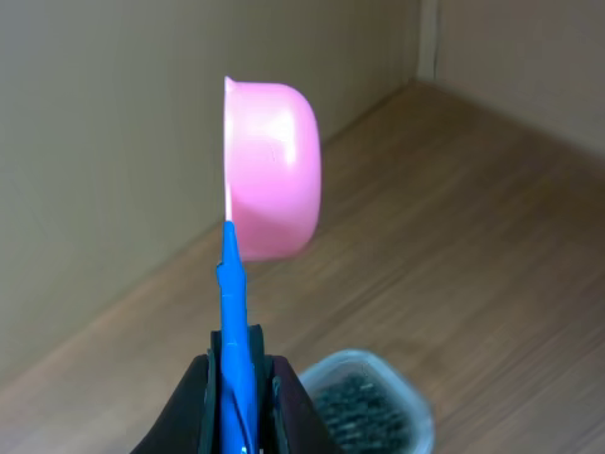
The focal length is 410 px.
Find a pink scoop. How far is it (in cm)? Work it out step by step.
Position in the image: (270, 124)
Opposite edges: (224, 169), (319, 169)
Span in pixels = 319 − 224 = 95 px
True span ≈ 3.2 cm
Distance from the camera = focal length × true span ÷ span in pixels = 410 × 3.2 ÷ 95 = 13.8 cm
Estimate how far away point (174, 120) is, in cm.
49.8
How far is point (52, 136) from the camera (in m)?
0.428
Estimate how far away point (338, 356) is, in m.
0.401
